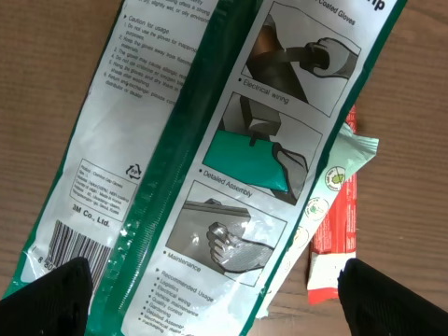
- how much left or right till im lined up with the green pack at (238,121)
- Right: 13 millimetres
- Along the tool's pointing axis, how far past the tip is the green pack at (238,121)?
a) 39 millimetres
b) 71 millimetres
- b) 71 millimetres
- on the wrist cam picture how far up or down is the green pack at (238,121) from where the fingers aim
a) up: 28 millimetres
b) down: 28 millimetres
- a) up: 28 millimetres
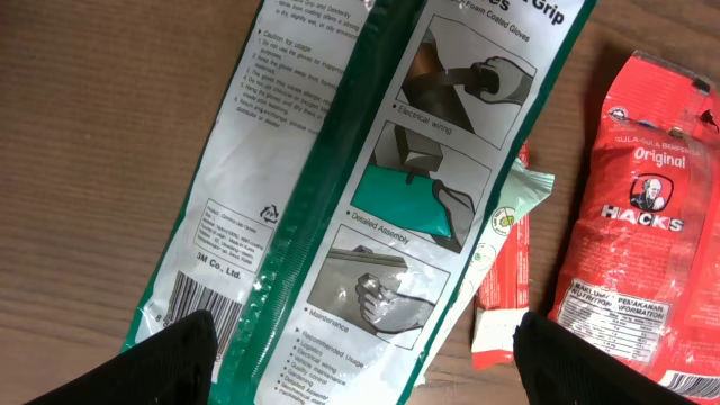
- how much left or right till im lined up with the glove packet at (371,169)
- Right: 4 millimetres
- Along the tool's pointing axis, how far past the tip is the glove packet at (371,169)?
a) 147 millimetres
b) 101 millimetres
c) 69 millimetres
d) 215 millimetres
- c) 69 millimetres
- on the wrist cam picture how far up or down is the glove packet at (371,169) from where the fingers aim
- Up: 19 millimetres
